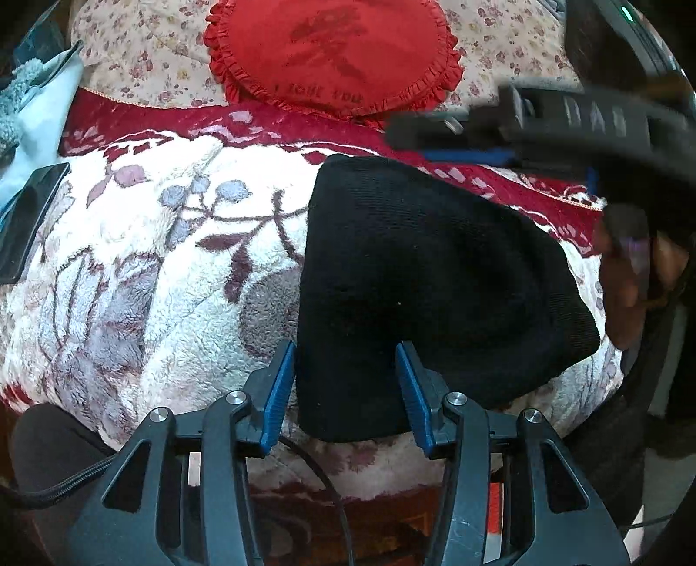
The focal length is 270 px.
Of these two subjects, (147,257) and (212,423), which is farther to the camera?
(147,257)

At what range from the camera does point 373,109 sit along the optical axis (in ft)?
1.205

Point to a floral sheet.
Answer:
[143,57]

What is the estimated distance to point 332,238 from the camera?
13.4 centimetres

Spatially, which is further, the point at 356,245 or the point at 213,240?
the point at 213,240

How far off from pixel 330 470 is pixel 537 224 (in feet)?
1.247

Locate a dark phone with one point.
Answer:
(26, 221)

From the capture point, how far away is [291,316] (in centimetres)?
15.3

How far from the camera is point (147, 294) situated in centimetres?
13.2

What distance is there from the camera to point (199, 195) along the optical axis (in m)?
0.173

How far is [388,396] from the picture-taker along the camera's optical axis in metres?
0.123

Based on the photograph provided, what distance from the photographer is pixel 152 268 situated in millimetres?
139

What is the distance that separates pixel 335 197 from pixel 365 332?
0.238ft

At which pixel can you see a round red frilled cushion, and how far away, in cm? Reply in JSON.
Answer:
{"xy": [331, 57], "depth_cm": 28.4}

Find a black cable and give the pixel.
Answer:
(326, 483)

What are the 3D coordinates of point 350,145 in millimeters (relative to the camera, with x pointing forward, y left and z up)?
(258, -6, 148)

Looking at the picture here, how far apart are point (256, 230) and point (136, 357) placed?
0.377 ft

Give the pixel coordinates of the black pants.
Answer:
[426, 283]

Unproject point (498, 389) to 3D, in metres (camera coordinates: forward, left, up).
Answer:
(0.130, -0.090, -0.062)

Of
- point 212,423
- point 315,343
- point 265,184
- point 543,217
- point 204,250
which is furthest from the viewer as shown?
point 543,217

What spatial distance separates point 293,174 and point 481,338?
0.612 ft

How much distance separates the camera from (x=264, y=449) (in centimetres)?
6.5
